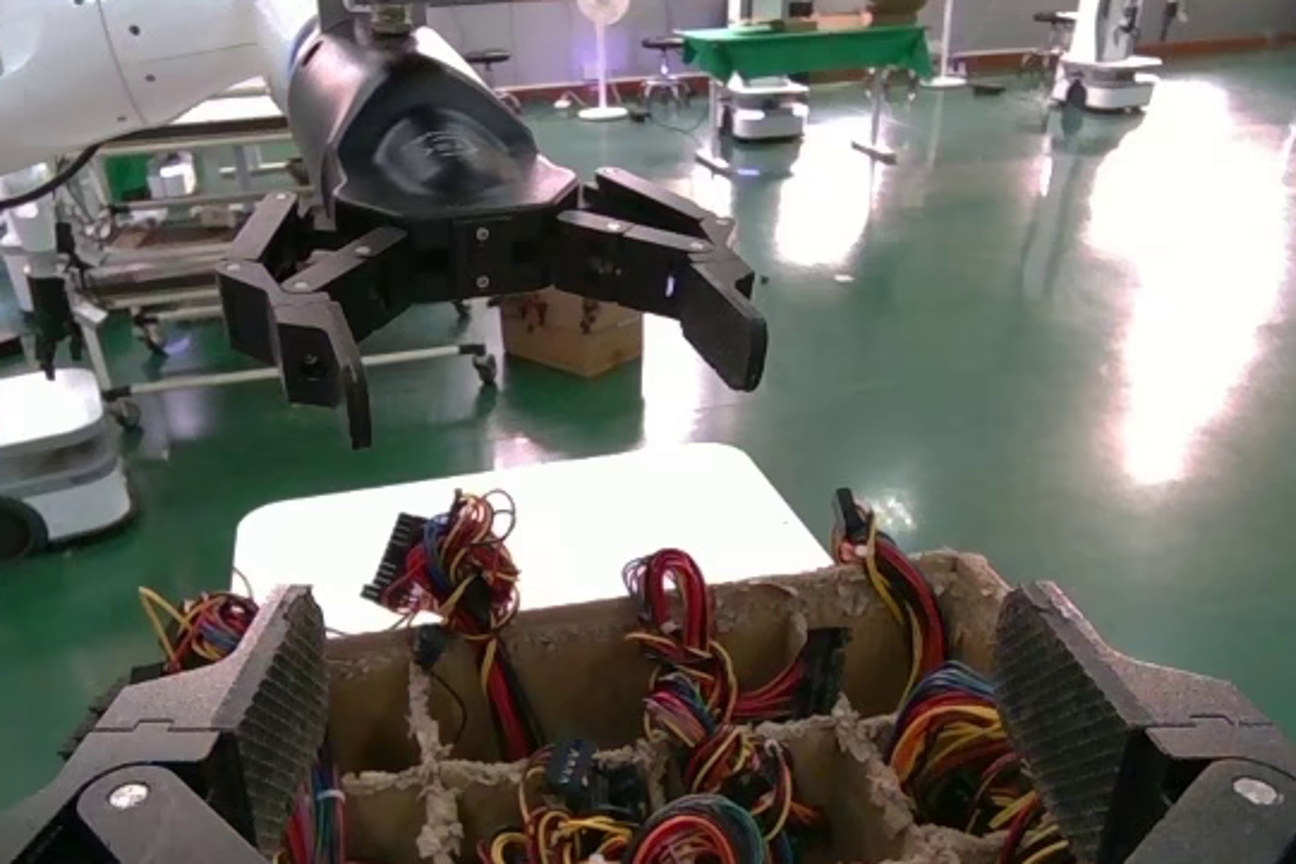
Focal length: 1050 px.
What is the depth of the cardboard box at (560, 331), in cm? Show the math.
Actual size ≈ 42.5 cm
Endpoints: (501, 318), (641, 349)
Apparent size = sqrt((641 - 501)^2 + (349 - 318)^2) = 143 px
Distance from the camera = focal length * actual size / apparent size = 1050 * 42.5 / 143 = 312.1 cm
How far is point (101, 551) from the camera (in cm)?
239.8
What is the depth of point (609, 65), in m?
6.34
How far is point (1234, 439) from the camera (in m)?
2.72
